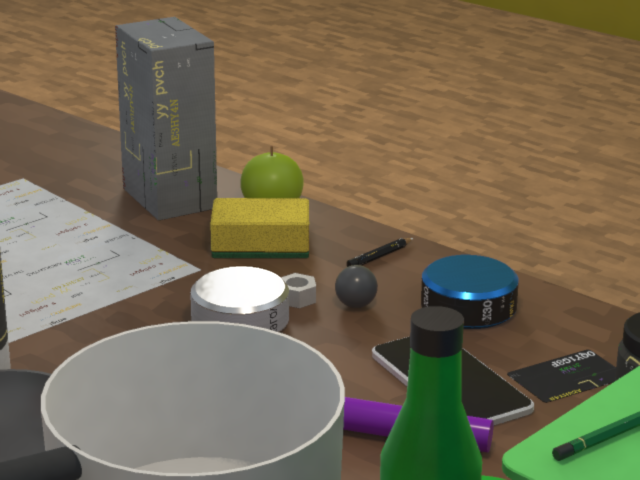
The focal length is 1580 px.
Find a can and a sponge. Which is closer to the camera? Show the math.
Can: at (241, 298), depth ≈ 134.4 cm
Sponge: at (260, 228), depth ≈ 148.3 cm
Comparison: 134.4 < 148.3
Answer: can
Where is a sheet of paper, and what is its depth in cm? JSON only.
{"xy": [69, 260], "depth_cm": 148.9}
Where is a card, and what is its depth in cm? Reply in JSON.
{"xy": [565, 375], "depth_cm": 129.8}
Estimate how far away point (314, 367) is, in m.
1.099
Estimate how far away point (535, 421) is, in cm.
123.4
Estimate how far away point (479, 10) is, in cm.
442.9
